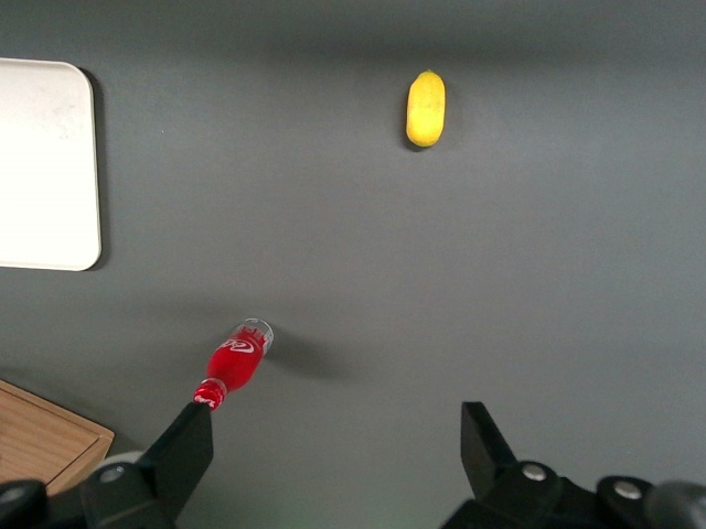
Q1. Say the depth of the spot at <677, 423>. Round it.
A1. 63 centimeters

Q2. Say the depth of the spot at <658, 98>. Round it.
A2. 55 centimeters

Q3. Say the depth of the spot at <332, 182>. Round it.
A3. 57 centimeters

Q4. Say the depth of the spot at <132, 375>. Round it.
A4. 62 centimeters

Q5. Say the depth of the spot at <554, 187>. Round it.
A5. 57 centimeters

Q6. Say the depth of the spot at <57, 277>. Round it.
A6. 59 centimeters

